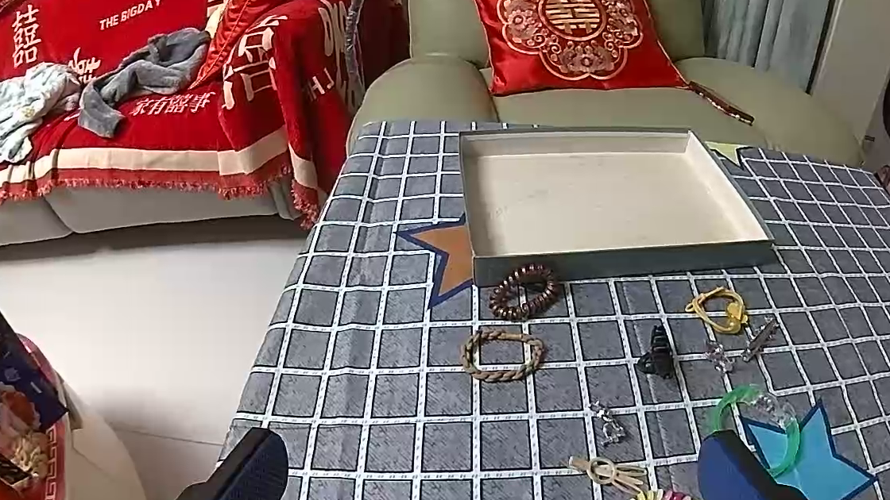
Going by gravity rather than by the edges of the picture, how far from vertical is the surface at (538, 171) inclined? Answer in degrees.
88
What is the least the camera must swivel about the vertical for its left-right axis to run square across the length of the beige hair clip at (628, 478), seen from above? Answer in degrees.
63
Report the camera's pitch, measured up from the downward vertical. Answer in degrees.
47
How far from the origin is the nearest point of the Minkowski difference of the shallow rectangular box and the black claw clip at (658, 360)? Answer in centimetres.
7.2
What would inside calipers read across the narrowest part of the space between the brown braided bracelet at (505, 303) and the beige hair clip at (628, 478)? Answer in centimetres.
12.7
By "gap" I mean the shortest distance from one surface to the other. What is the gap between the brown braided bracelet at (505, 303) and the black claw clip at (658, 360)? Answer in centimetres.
8.5
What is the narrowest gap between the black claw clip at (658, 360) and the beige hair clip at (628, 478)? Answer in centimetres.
7.2
